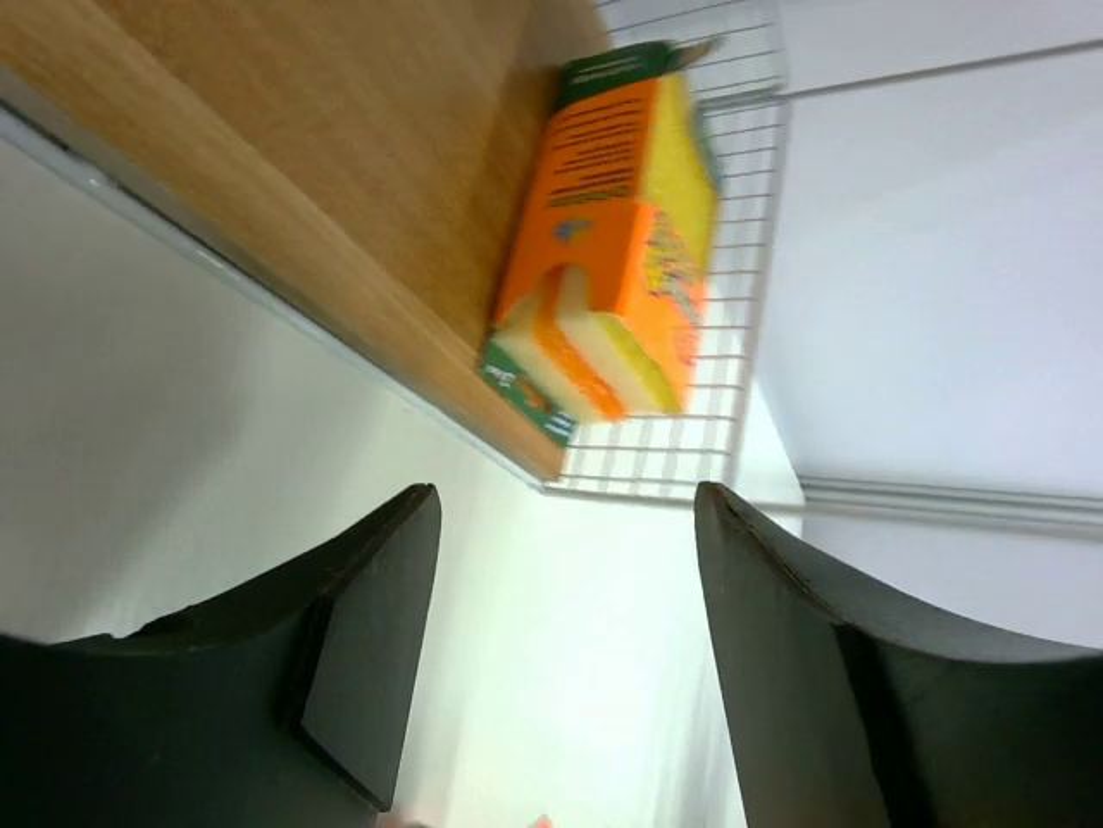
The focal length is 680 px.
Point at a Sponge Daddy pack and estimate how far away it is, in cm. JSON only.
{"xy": [595, 335], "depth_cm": 20.6}
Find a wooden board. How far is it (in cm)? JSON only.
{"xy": [342, 145], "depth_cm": 16.0}
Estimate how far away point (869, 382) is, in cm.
65.9
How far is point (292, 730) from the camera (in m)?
0.074
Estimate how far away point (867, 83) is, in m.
0.347
